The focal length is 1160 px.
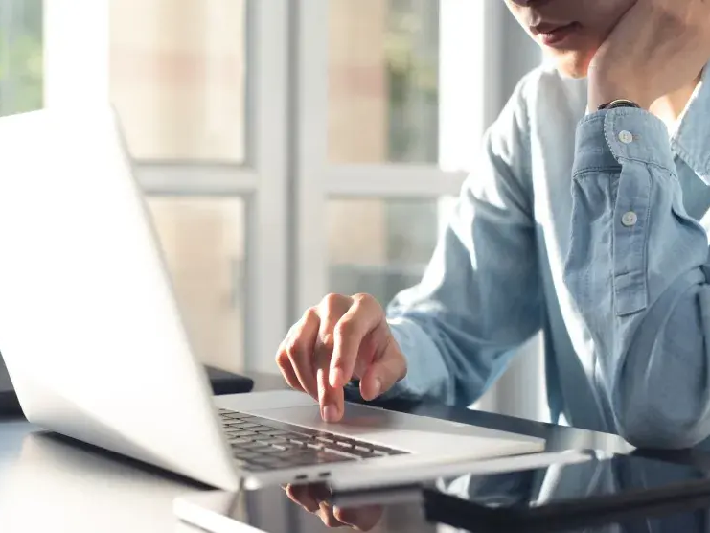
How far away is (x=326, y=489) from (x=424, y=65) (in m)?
1.89

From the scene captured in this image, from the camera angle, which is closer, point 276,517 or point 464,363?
point 276,517

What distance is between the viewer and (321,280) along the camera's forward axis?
2284 mm

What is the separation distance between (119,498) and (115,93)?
1.50m

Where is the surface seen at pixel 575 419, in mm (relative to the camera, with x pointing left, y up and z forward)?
(-264, -183, 1396)

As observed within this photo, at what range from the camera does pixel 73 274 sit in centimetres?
77

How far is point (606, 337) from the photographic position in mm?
1028

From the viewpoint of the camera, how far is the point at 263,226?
2.23 metres

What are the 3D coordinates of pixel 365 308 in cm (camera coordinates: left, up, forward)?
(-1, -4, 110)

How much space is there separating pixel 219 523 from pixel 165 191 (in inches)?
62.1

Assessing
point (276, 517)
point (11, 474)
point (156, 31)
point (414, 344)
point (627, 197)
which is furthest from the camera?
point (156, 31)

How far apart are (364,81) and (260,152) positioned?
318mm

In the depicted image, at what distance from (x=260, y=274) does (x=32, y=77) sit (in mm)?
561

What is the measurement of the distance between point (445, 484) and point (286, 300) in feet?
5.25

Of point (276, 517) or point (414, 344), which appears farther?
point (414, 344)

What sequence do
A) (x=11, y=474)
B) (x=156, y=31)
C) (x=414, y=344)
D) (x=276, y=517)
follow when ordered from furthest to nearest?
(x=156, y=31), (x=414, y=344), (x=11, y=474), (x=276, y=517)

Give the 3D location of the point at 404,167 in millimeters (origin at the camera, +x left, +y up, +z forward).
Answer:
(-104, 208, 2429)

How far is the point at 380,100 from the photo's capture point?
8.01 ft

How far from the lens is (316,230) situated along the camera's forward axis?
7.45ft

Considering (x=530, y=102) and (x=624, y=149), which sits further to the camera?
(x=530, y=102)

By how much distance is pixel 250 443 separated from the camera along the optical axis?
33.9 inches

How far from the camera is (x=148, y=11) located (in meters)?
2.15

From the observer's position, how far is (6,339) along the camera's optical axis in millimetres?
997
